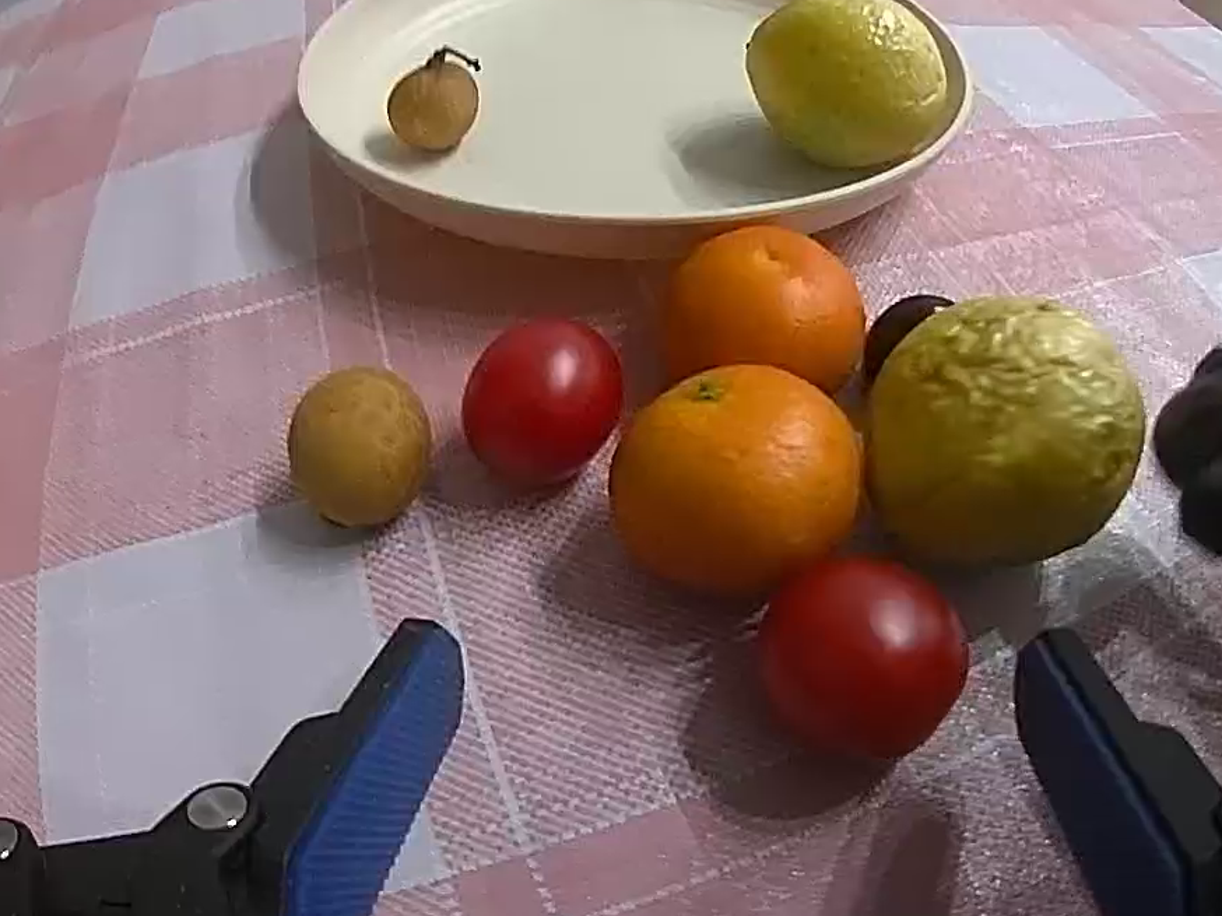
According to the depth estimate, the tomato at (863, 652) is thirteen centimetres from the camera.
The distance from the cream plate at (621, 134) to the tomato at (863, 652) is twenty centimetres.
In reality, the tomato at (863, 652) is four centimetres wide.
